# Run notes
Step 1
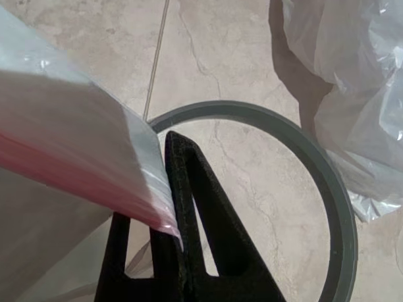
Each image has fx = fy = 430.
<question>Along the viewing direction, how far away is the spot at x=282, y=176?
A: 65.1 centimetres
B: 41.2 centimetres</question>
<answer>B</answer>
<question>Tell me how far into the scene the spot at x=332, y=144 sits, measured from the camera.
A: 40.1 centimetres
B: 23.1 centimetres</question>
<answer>A</answer>
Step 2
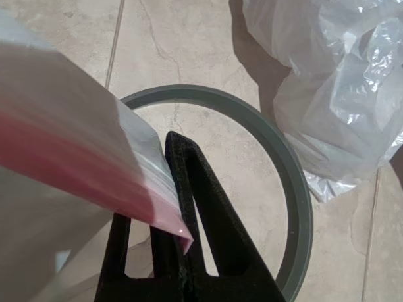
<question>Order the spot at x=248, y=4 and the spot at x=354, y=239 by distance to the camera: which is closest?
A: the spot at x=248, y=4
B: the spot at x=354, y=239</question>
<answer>A</answer>
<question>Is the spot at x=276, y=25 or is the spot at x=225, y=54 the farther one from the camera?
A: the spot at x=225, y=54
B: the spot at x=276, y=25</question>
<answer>A</answer>
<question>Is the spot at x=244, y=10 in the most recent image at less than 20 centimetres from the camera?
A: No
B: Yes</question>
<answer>A</answer>
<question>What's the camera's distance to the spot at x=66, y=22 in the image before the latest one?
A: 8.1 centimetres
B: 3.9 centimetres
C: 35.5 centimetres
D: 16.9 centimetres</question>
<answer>C</answer>
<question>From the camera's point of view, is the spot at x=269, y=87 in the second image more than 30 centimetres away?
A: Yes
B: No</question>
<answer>A</answer>
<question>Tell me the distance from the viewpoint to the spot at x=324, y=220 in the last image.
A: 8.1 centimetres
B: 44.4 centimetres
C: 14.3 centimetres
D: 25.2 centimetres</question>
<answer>B</answer>
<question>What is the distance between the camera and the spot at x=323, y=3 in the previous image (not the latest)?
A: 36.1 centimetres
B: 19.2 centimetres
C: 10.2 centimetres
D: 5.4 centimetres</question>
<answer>A</answer>
